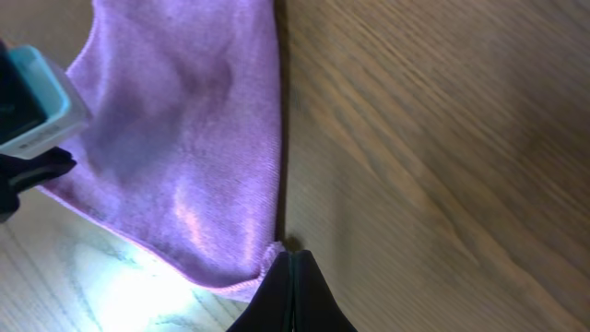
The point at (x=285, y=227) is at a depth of 24.6 centimetres.
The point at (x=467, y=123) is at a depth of 24.1 centimetres.
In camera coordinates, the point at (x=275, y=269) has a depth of 7.7 centimetres.
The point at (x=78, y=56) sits 26.2 centimetres from the camera.
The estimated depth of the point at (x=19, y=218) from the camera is 26.5 centimetres.
